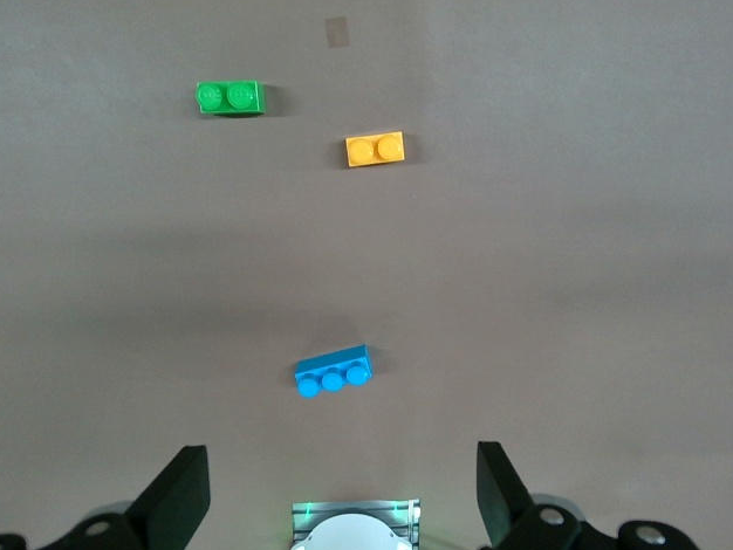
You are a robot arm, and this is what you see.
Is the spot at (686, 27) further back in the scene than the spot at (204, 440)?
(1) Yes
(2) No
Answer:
2
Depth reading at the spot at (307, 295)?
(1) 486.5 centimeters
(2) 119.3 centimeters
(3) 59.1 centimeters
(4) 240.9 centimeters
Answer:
3
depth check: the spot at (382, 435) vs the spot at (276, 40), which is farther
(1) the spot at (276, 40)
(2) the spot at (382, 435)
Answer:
2
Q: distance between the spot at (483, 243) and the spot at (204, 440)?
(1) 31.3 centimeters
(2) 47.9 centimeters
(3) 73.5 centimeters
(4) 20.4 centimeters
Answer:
2
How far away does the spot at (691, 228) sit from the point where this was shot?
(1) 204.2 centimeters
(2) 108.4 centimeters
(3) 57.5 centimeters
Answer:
3
